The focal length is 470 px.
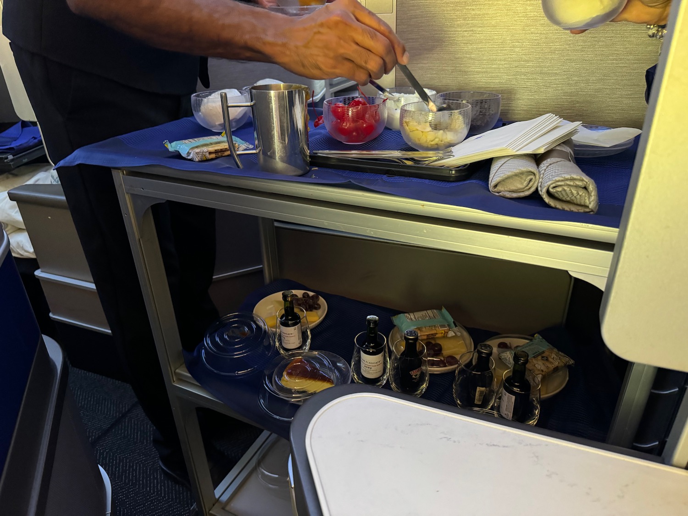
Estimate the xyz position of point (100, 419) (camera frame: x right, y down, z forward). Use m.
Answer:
(-0.78, 0.52, 1.51)

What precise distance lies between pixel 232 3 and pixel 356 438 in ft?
2.44

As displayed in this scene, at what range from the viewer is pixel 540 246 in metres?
0.50

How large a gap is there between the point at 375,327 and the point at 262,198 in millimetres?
351

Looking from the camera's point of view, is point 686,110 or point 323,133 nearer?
point 686,110

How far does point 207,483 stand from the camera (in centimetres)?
113

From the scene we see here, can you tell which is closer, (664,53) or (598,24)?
(664,53)

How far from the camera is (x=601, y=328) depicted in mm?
310

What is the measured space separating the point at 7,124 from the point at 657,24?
2464 millimetres

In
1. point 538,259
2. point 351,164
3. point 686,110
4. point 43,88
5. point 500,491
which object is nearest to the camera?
point 686,110

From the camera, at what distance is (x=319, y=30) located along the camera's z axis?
0.71 meters

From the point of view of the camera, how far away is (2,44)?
1395 mm

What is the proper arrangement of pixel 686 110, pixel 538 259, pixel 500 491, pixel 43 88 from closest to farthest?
1. pixel 686 110
2. pixel 500 491
3. pixel 538 259
4. pixel 43 88

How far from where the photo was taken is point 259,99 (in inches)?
24.5

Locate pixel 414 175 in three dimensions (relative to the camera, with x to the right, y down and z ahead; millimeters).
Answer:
(92, -107, 609)

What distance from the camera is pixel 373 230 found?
593 millimetres

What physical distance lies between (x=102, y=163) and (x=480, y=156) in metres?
0.57

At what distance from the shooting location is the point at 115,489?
130 cm

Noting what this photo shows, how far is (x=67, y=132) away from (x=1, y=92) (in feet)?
5.04

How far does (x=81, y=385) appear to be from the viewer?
1.67 m

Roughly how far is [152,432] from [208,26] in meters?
1.20

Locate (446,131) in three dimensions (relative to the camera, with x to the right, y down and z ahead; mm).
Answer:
(152, -188, 698)

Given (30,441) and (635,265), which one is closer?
(635,265)
